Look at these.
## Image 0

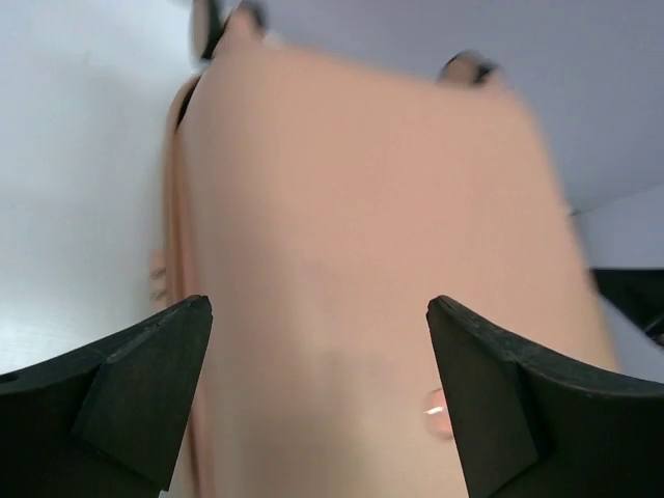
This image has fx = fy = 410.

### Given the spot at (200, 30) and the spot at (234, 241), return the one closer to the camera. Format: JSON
{"result": "spot at (234, 241)"}

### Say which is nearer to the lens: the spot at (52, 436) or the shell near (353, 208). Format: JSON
{"result": "spot at (52, 436)"}

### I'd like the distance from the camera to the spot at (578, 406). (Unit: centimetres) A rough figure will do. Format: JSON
{"result_cm": 6}

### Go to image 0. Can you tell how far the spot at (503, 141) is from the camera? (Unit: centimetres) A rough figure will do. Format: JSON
{"result_cm": 36}

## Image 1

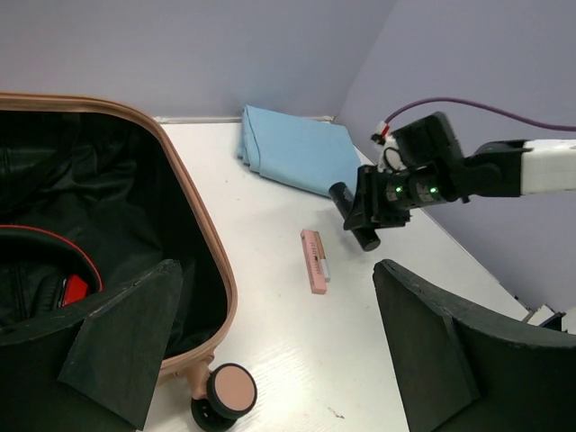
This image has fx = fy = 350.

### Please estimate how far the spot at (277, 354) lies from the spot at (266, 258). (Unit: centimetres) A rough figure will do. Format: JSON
{"result_cm": 15}

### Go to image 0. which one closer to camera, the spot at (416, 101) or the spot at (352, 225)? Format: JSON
{"result": "spot at (352, 225)"}

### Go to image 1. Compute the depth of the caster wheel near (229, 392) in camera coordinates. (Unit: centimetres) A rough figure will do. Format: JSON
{"result_cm": 35}

